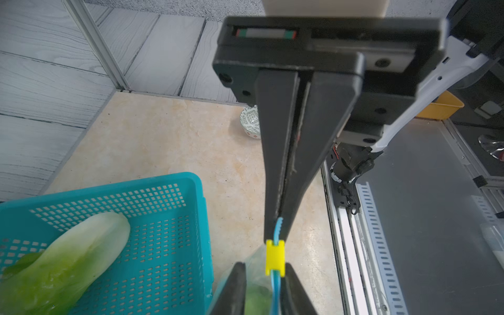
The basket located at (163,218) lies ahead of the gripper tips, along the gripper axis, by 0.24 m.
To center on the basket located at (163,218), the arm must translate left.
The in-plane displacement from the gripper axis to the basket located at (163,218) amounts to 0.21 m to the left and 0.19 m down.
